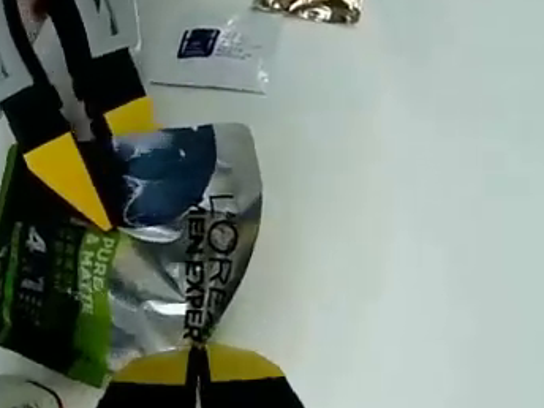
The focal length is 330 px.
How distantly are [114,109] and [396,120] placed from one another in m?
0.122

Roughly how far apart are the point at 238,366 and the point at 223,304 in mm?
36

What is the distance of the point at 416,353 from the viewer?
0.113 meters

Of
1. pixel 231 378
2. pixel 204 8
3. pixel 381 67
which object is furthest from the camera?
pixel 204 8

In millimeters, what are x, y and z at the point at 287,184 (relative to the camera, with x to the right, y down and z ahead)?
(6, -8, 139)

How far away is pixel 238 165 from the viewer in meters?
0.130

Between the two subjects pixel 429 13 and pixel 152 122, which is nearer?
pixel 152 122

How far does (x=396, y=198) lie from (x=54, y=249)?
0.506 ft

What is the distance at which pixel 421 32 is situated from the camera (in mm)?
159

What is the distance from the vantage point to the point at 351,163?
139mm

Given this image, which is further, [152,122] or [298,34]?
[298,34]

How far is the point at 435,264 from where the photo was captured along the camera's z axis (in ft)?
0.403

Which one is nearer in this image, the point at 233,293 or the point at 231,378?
the point at 231,378

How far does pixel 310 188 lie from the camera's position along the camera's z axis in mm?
137

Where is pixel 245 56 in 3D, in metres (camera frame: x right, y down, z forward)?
(-0.011, -0.077, 0.162)

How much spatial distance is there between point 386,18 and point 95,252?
0.197m

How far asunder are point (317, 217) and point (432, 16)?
0.480 ft

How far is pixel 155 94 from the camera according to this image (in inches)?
6.36

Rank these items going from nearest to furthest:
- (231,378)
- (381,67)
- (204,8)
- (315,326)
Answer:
(231,378)
(315,326)
(381,67)
(204,8)

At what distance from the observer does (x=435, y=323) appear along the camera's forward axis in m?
0.116

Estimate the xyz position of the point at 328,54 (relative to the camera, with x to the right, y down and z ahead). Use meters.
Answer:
(0.032, -0.076, 0.158)

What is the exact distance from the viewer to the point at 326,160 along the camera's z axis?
140 millimetres

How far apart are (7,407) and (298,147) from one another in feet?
0.489
